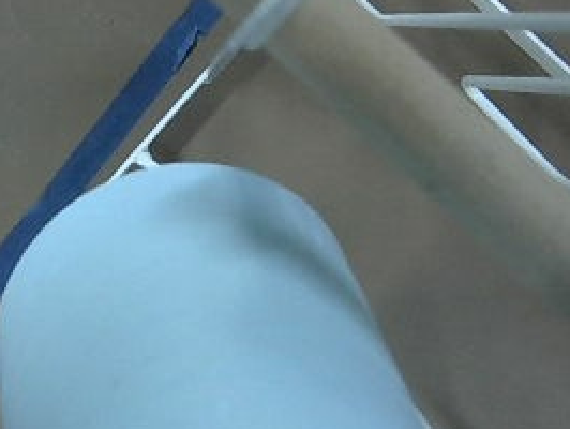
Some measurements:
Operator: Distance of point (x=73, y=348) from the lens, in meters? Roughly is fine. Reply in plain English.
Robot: Point (x=73, y=348) has a depth from the camera of 0.15 meters.
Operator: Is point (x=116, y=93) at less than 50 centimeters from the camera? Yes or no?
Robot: yes
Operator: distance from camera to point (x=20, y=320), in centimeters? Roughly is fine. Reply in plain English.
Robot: Point (x=20, y=320) lies at roughly 17 centimeters from the camera.
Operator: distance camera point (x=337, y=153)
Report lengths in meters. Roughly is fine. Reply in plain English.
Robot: The estimated depth of point (x=337, y=153) from the camera is 0.31 meters.
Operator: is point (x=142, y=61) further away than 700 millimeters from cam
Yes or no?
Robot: no
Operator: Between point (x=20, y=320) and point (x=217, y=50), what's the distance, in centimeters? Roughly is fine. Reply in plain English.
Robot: distance from point (x=20, y=320) to point (x=217, y=50) is roughly 15 centimeters
